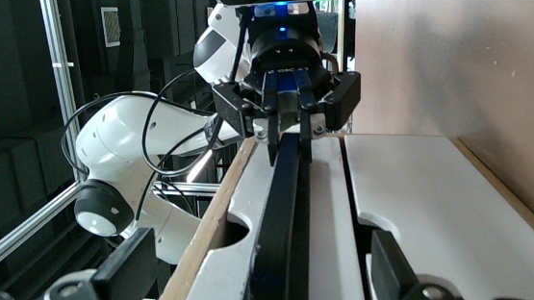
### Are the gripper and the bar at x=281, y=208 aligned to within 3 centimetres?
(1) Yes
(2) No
1

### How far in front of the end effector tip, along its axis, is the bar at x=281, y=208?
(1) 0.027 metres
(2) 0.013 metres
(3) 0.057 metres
2

